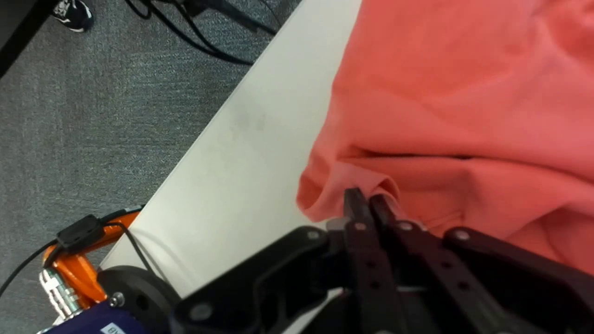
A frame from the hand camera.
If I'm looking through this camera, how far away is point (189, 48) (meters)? 1.159
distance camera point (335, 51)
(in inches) 9.9
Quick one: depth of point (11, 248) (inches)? 63.2
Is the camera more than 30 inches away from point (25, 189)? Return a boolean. true
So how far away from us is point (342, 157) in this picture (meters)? 0.211
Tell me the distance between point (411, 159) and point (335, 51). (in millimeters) 108
